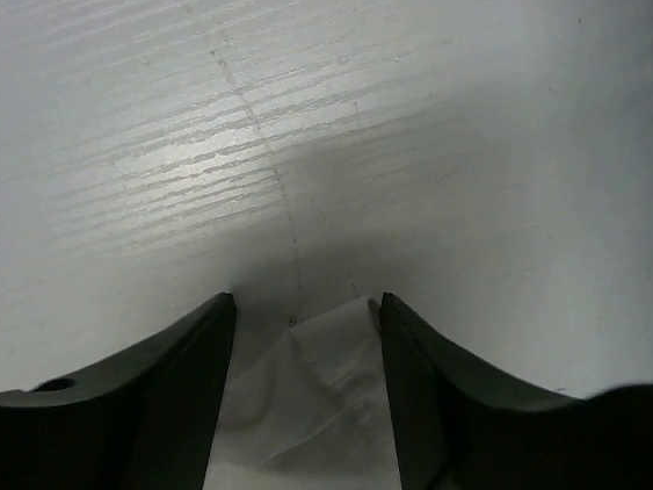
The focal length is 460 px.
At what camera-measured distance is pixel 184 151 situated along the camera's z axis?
139mm

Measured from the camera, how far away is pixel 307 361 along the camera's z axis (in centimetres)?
15.3

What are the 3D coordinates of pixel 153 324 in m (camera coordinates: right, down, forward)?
(-0.056, 0.026, 0.147)

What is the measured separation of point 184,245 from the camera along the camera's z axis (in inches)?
5.64

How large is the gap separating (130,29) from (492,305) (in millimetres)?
142

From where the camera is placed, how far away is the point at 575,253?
15.1cm

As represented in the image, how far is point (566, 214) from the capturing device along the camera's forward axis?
149mm

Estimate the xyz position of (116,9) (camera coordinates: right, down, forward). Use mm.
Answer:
(-61, -68, 132)

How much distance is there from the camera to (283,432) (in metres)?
0.156

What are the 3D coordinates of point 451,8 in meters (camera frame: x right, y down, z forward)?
(0.038, -0.071, 0.137)

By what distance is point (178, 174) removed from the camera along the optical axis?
14.0 centimetres

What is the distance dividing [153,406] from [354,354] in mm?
83

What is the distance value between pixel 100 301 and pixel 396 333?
9.4 centimetres

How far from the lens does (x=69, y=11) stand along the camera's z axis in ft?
0.430

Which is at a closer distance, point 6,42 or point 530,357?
point 6,42

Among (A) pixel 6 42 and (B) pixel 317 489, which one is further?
(B) pixel 317 489

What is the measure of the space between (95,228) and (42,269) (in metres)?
0.022

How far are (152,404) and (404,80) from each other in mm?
113

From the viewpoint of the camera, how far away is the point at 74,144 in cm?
13.7

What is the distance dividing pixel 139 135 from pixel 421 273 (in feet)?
0.322
